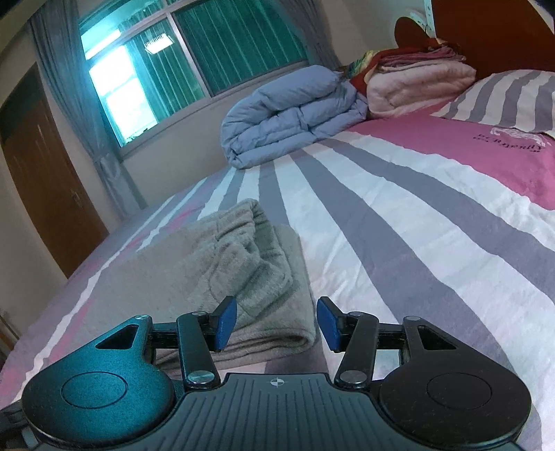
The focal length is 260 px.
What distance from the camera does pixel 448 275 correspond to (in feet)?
0.53

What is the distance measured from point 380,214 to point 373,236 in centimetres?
3.9

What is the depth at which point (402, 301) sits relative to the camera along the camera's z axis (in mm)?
164

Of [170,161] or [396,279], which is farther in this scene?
[170,161]

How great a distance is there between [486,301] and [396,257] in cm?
9.0

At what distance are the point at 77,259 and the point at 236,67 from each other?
2.08 m

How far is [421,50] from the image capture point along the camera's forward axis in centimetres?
66.8

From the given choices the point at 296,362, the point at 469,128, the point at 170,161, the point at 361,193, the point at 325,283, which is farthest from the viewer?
the point at 170,161

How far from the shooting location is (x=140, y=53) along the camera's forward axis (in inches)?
53.02

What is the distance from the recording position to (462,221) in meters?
0.20

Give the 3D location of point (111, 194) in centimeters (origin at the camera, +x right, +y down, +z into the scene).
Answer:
(-116.7, -33.0, 153.8)

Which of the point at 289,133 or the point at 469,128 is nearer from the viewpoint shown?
the point at 469,128

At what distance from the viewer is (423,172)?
0.31 m

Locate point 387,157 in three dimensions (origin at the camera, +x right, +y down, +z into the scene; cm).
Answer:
(19.8, -15.1, 42.0)

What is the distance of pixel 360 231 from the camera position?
0.26m

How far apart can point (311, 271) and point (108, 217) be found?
204.4 cm

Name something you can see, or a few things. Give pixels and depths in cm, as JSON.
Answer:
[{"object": "bedsheet", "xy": [484, 163], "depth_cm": 26.4}]

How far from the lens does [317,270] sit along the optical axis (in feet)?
0.78
